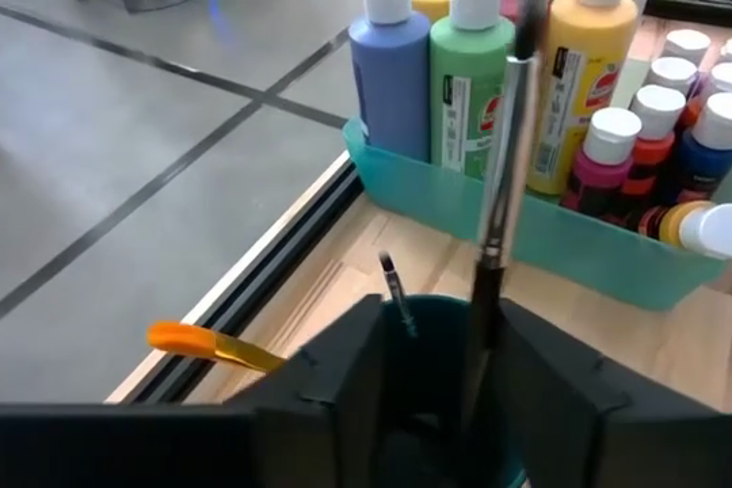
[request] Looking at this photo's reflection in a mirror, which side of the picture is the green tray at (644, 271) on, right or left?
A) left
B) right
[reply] A) left
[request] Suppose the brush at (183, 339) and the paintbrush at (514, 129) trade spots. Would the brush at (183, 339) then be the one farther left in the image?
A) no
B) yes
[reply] A) no
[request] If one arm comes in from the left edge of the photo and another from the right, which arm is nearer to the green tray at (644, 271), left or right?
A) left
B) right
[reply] B) right
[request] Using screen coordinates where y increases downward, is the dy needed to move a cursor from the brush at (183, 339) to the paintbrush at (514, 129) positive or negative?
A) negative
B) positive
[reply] A) negative
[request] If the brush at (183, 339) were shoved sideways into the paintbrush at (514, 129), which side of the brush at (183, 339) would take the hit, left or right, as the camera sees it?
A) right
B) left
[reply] A) right
